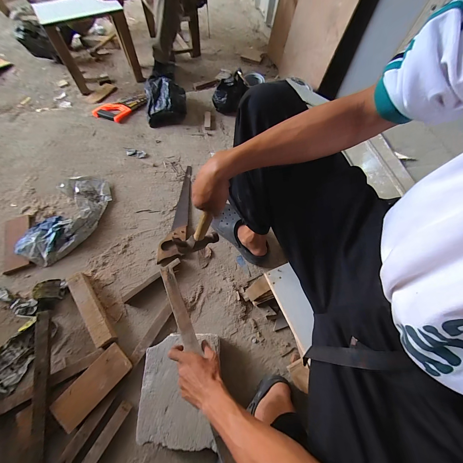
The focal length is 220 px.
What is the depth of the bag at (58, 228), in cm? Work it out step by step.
Endpoints: (100, 178), (35, 264)
True span ~ 39.1 cm
Apparent span = sqrt((100 - 35)**2 + (264 - 178)**2) = 108 px
Distance = focal length * true span / apparent span = 220 * 39.1 / 108 = 79.6 cm
